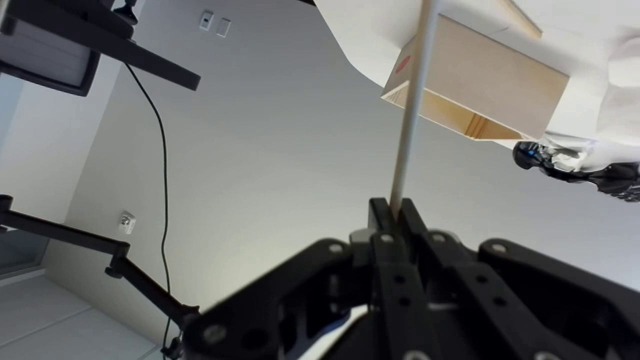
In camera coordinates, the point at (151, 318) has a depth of 3.05 m.
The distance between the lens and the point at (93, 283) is 3.14 m.
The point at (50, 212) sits 2.99 m from the camera.
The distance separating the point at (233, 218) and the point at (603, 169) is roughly 2.58 m.
